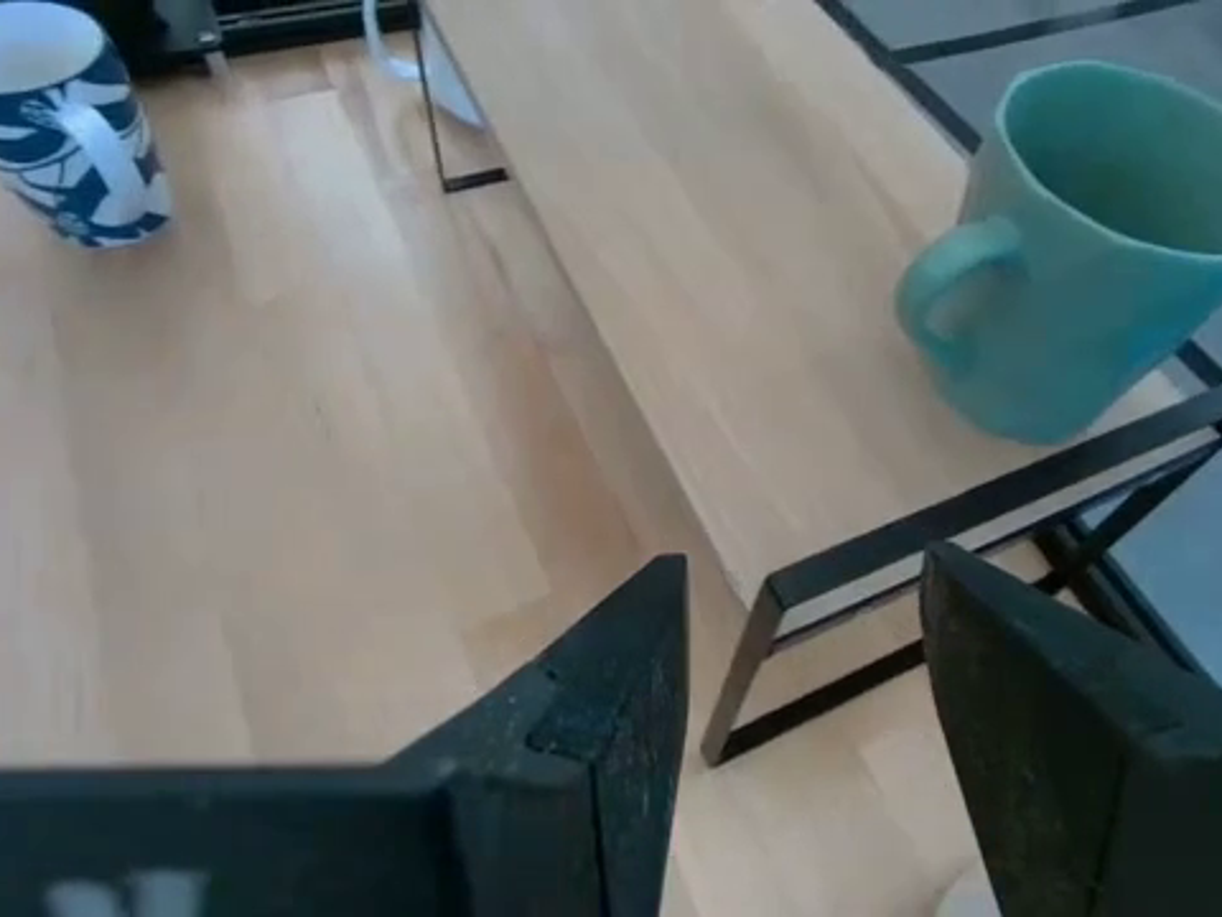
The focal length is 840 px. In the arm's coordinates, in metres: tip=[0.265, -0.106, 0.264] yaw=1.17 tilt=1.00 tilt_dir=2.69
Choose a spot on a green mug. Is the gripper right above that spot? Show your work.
Green mug: at (1131, 199)
Spot straight below the gripper: (682, 914)
Offset right in the picture ≈ 0.125 m
Offset up in the picture ≈ 0.175 m
Picture right, in the arm's axes = (cos(yaw), sin(yaw)) = (cos(1.17), sin(1.17)) = (0.390, 0.921)
Picture up, in the arm's axes = (-sin(yaw), cos(yaw)) = (-0.921, 0.390)
Move = offset right · picture right + offset up · picture up = 0.125 · (0.390, 0.921) + 0.175 · (-0.921, 0.390) = (-0.112, 0.183) m
New position = tip + move = (0.265, -0.106) + (-0.112, 0.183) = (0.153, 0.077) m
Length of the move = √((-0.112)² + 0.183²) = 0.215 m
Lined up (within 0.02 m)? 0.215 ≥ 0.02, so no
